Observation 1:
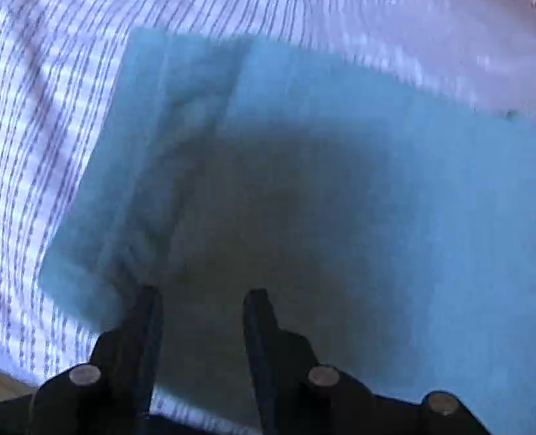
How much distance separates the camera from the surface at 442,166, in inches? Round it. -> approx. 8 in
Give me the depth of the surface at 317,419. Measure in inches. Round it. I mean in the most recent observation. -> approx. 3 in
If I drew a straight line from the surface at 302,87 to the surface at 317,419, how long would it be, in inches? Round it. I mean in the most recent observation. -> approx. 6 in
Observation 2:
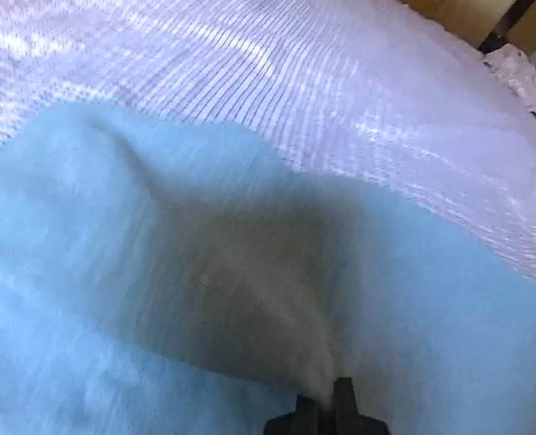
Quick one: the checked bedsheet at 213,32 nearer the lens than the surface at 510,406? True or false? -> false
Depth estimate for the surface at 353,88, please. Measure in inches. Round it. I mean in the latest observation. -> approx. 15 in
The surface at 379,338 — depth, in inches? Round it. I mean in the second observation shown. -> approx. 6 in
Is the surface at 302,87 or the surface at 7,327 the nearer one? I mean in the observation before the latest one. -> the surface at 7,327
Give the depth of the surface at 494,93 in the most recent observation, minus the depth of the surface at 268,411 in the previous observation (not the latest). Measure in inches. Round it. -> 28 in
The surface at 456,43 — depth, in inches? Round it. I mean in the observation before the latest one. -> approx. 13 in
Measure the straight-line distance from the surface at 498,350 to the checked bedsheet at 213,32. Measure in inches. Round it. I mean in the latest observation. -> approx. 15 in
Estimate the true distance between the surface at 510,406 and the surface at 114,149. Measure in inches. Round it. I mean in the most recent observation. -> approx. 11 in
